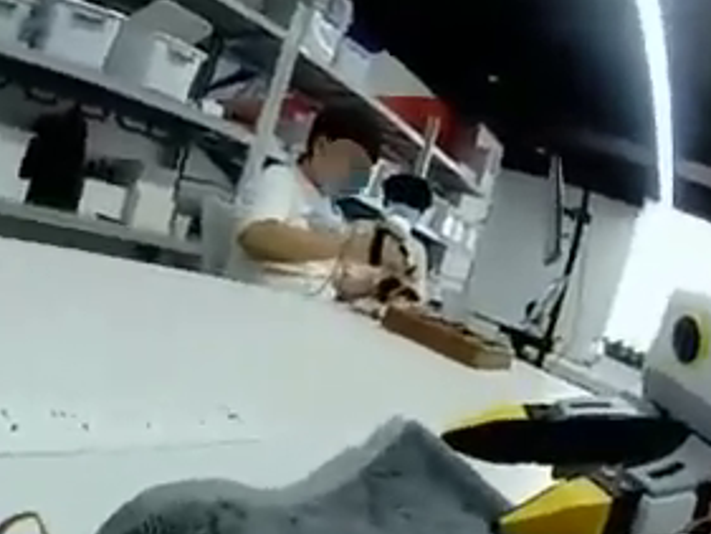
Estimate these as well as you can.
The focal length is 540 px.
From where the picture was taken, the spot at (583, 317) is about 15 ft away.
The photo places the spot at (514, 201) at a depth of 16 ft.
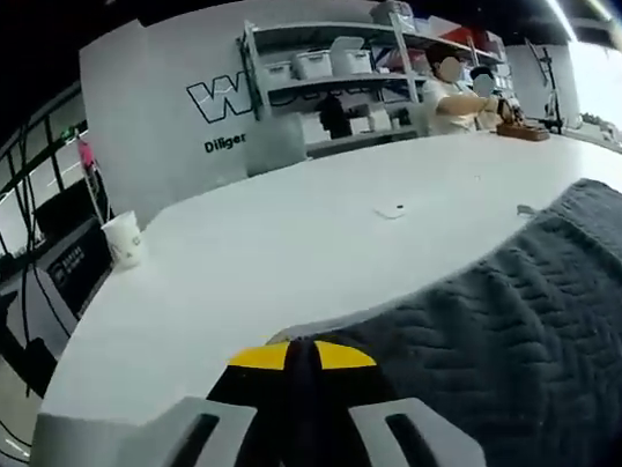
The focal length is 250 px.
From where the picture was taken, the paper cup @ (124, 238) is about 1 ft away.
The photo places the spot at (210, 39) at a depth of 6 ft.
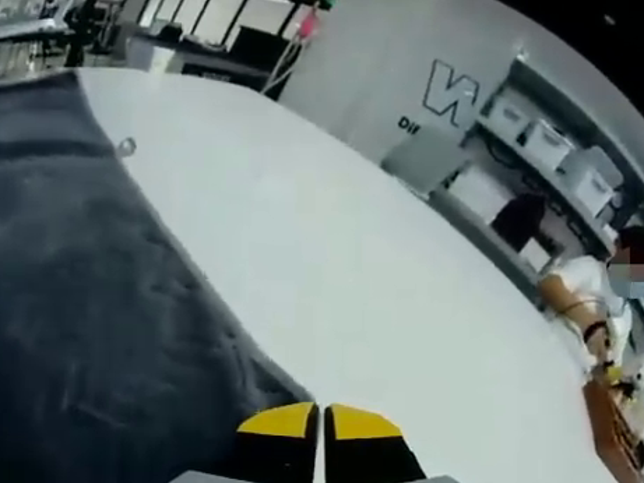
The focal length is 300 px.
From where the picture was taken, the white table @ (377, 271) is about 1 ft away.
